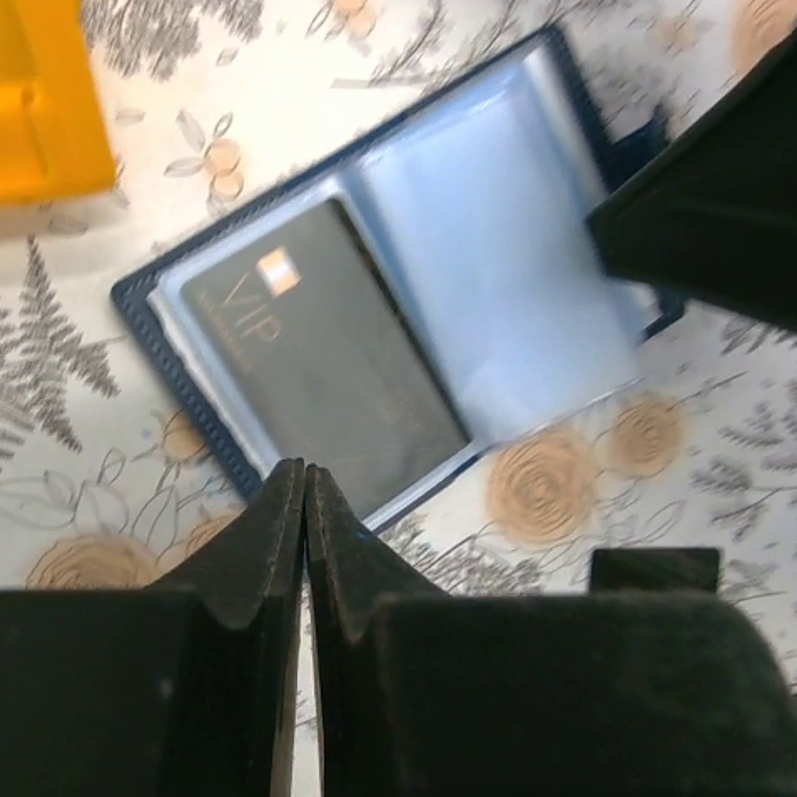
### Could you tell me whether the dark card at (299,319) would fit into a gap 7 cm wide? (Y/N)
Y.

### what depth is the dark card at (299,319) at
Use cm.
I'd say 19.8 cm.

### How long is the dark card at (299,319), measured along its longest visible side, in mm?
It comes to about 89 mm.

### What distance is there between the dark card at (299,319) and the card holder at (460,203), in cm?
Close to 6.3 cm.

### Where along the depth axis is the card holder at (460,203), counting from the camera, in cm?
That's 20.3 cm.

